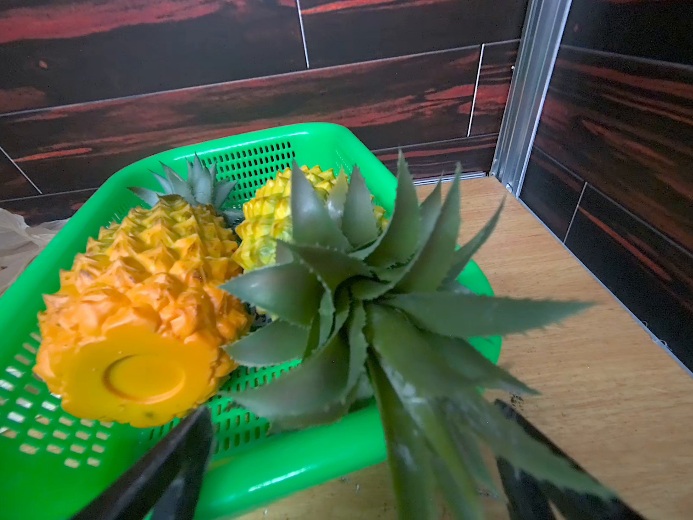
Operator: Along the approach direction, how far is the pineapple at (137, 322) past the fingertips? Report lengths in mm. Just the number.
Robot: 52
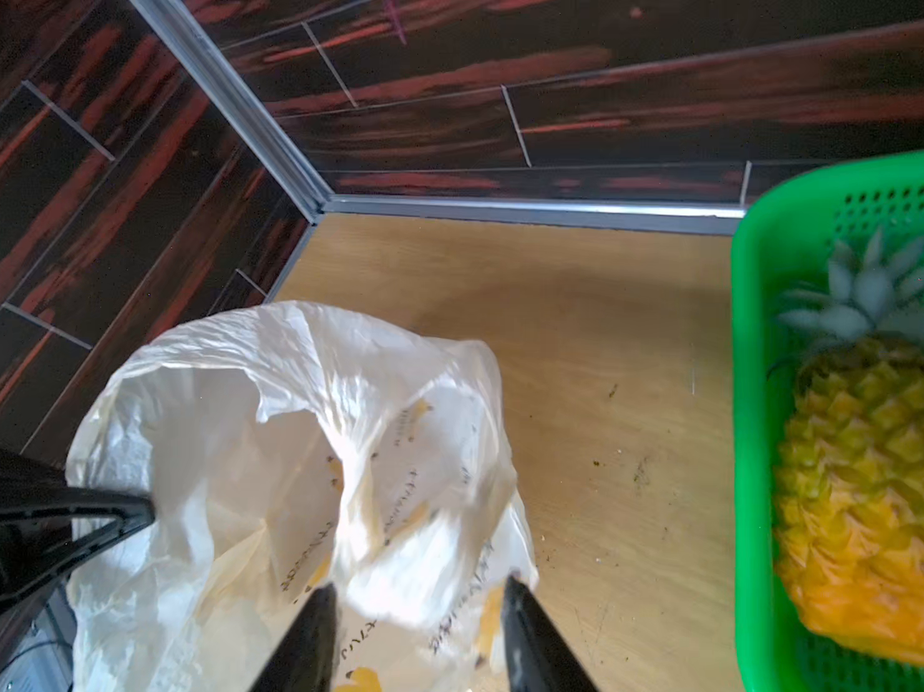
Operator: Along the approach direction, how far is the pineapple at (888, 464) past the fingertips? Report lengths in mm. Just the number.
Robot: 112
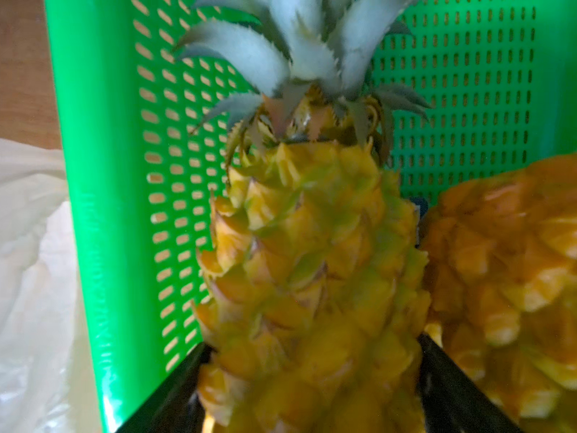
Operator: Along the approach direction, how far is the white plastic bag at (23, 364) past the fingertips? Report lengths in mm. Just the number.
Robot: 63
